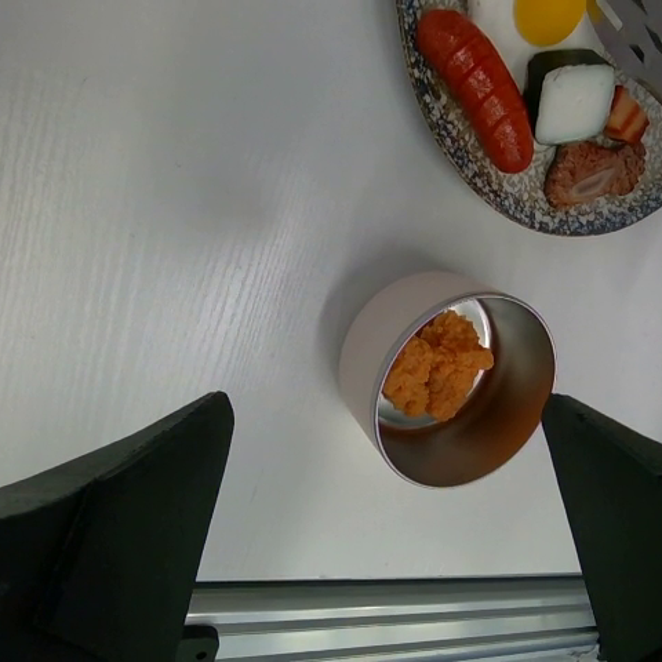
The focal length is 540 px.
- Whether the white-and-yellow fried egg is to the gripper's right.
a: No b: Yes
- b
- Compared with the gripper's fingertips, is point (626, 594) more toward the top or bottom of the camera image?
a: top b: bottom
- b
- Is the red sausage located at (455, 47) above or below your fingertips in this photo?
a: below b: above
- b
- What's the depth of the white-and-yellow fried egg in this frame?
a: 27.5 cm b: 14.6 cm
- a
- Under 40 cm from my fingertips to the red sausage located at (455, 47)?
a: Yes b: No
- a
